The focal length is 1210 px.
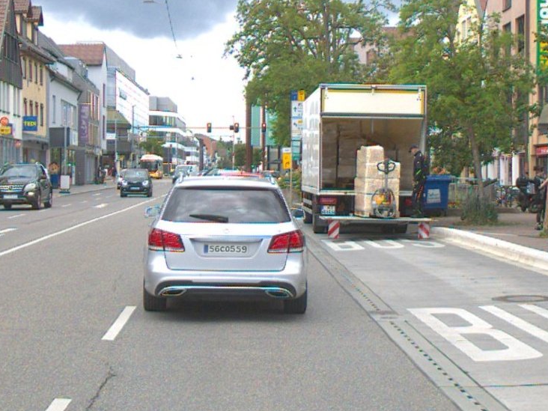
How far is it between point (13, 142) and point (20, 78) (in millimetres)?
4073

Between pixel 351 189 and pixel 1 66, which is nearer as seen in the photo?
pixel 351 189

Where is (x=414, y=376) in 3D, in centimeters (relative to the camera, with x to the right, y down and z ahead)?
(110, 127, 956)

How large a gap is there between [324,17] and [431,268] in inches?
2429

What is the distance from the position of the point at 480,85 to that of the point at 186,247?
2403 cm

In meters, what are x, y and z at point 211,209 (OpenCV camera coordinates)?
(-0.74, 0.05, 14.38)

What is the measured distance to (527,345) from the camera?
11.0m

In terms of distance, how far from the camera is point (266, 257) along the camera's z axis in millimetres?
12359

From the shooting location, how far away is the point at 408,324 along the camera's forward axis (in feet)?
41.7

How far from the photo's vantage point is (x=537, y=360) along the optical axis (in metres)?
10.1

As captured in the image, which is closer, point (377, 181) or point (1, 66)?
point (377, 181)

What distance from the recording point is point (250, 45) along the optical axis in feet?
259

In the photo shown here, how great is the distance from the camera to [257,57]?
7936 cm

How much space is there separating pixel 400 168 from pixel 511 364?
1771cm

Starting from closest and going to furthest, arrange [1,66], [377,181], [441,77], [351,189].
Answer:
[377,181] → [351,189] → [441,77] → [1,66]

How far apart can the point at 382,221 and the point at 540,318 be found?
51.6ft

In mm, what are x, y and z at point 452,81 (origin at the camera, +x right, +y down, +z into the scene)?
(5090, -3372, 34524)

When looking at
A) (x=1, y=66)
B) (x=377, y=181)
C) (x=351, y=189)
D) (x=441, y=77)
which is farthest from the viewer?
(x=1, y=66)

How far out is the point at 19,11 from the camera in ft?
257

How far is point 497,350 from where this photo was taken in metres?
10.7

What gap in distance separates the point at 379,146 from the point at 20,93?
46.5 m

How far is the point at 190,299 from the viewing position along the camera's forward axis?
1243cm
